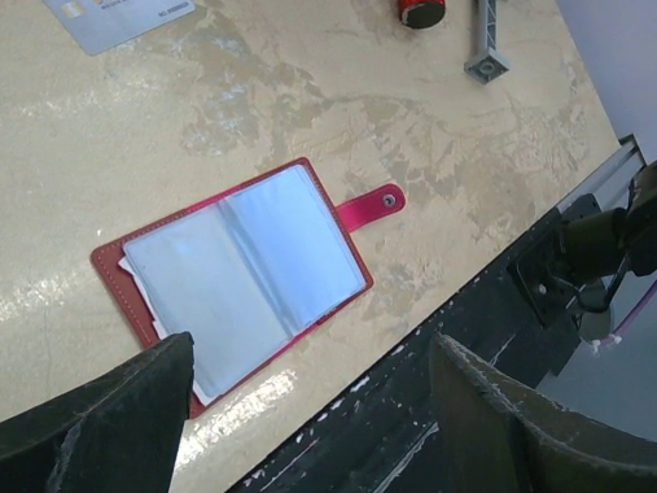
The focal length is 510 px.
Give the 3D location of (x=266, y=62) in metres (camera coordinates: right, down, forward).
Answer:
(-0.044, -0.129, 0.360)

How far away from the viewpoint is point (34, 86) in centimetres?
26.6

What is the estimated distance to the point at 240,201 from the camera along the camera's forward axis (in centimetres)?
31.0

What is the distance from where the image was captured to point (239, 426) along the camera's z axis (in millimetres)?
285

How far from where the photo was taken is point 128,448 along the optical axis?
9.9cm

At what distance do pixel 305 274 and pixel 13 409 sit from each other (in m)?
0.17

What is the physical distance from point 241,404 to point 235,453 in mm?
27

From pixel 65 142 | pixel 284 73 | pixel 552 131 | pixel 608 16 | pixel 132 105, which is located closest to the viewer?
pixel 65 142

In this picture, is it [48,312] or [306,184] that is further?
[306,184]

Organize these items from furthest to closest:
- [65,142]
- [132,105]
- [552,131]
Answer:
1. [552,131]
2. [132,105]
3. [65,142]

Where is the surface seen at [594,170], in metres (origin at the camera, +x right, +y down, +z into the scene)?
(0.331, -0.094, 0.622)

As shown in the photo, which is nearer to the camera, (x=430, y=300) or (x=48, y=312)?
(x=48, y=312)

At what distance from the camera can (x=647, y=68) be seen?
0.65m

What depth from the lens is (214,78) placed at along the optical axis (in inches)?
13.08

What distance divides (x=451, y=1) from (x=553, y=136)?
19.2cm

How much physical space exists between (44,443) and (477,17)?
0.58 meters

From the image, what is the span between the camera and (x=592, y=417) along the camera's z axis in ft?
1.57

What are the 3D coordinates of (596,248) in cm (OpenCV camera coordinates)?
(25.2, 0.2, 46.7)

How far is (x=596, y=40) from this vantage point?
0.67m

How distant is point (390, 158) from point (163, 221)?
198mm

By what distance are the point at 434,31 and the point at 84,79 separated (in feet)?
1.10

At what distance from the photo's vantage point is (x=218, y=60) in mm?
337

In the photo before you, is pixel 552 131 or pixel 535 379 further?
pixel 552 131
